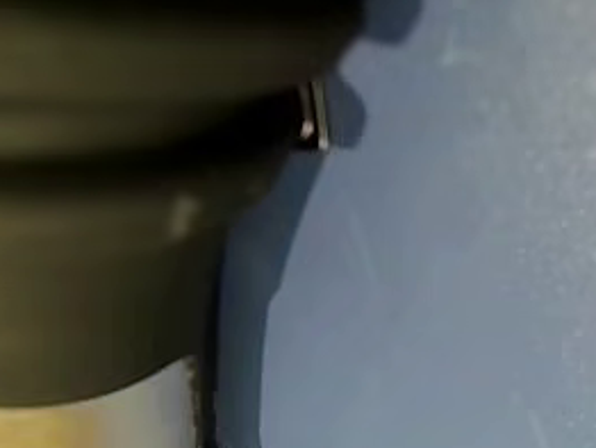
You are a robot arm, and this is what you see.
<question>What's the depth of the spot at column 547, row 146 in this frame? No need to be exact.</question>
<answer>77 millimetres</answer>
<question>Work out how far the spot at column 415, row 57 is from the camera's viewpoint. No need to be exact.</question>
<answer>82 millimetres</answer>
<question>Which object, the spot at column 98, row 71 or the spot at column 362, row 378, has more distance to the camera?</question>
<answer>the spot at column 362, row 378</answer>
<question>Let me check the distance from the spot at column 371, row 196 to the spot at column 362, row 378. No need to be exact.</question>
<answer>28 millimetres</answer>
<question>Looking at this photo, what's the depth of the spot at column 362, row 344? No need to be exact.</question>
<answer>99 millimetres</answer>
<question>Give me the range from the camera to the spot at column 371, row 196. No need to be exact.</question>
<answer>90 millimetres</answer>
<question>Camera distance of the spot at column 1, row 328? No need to be exact.</question>
<answer>89 millimetres</answer>
